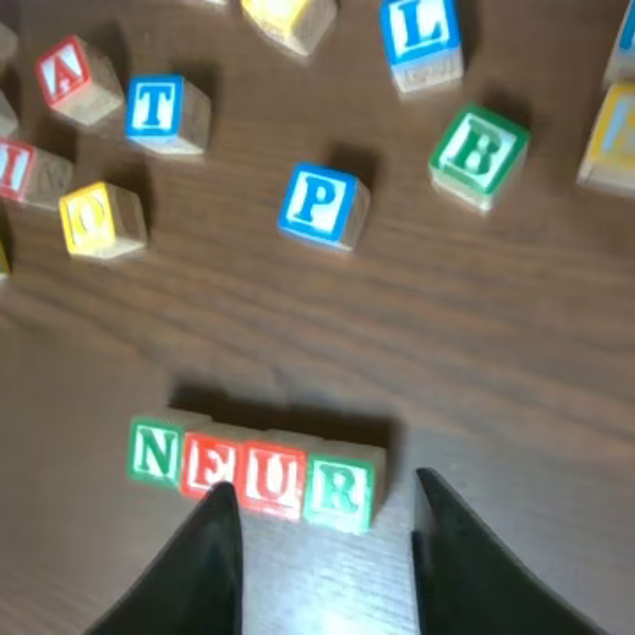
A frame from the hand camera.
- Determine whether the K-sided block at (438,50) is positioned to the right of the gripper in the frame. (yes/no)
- yes
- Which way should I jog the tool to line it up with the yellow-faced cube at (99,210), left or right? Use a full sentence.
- Relative to my fingers, the yellow-faced cube at (99,210) is on my left.
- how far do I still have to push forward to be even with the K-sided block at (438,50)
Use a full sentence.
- The axial distance from the jaws to the K-sided block at (438,50) is 7.4 in.
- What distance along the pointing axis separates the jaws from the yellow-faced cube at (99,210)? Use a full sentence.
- The axial distance from the jaws to the yellow-faced cube at (99,210) is 8.3 in.
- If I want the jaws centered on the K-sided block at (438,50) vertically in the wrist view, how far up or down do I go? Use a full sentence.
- Aligning the fingers with the K-sided block at (438,50), as seen in the wrist camera, takes a vertical move of 2.9 in up.
